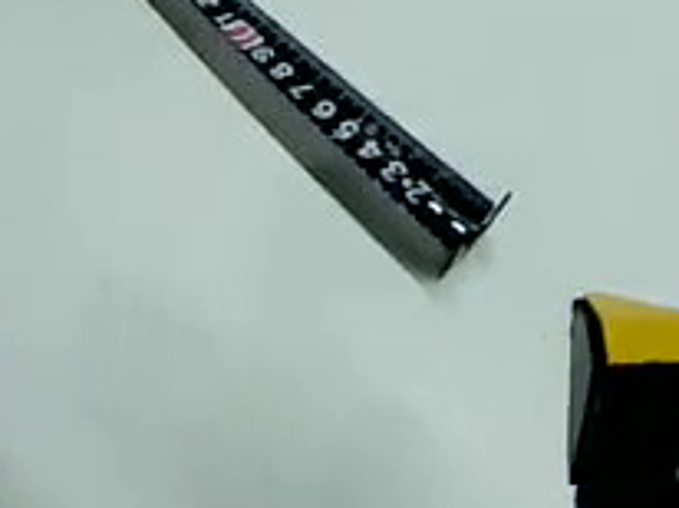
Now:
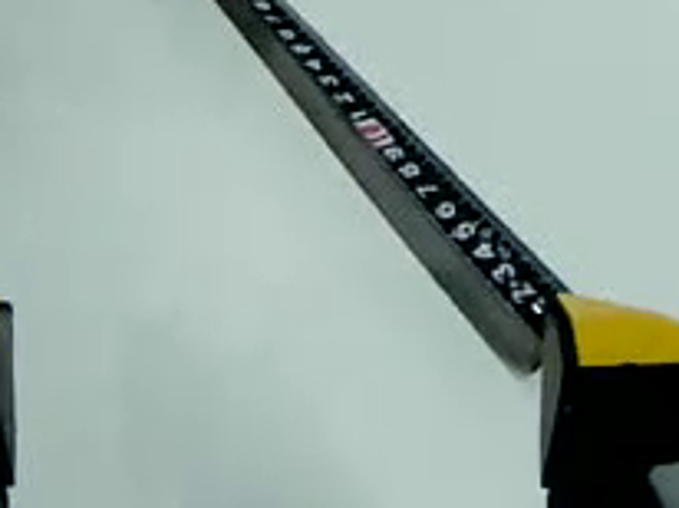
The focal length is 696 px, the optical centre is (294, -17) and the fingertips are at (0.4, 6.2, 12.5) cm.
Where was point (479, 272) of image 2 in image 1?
[364, 171]
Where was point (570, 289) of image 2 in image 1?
[474, 180]
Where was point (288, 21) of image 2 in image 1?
out of view
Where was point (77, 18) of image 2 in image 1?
out of view
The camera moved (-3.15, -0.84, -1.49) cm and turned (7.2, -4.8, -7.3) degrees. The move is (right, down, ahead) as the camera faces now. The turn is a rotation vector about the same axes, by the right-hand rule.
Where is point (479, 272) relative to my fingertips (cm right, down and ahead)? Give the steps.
In image 1: (364, 171)
Lens distortion: too large to triangulate
Depth by eye ≈ 20.4 cm
Right of the camera ≈ 5.9 cm
Down from the camera ≈ 9.2 cm
Offset = (right, down, depth) - fingertips = (5.9, 9.2, 20.4) - (0.4, 6.2, 12.5) = (5.5, 3.0, 7.9) cm
If I closed now, would that point be between the fingertips? no
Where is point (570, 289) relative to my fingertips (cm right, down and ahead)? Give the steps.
In image 1: (474, 180)
Lens distortion: too large to triangulate
Depth by eye ≈ 21.3 cm
Right of the camera ≈ 9.6 cm
Down from the camera ≈ 10.7 cm
Offset = (right, down, depth) - fingertips = (9.6, 10.7, 21.3) - (0.4, 6.2, 12.5) = (9.2, 4.5, 8.8) cm
If I closed now, would that point be between the fingertips? no
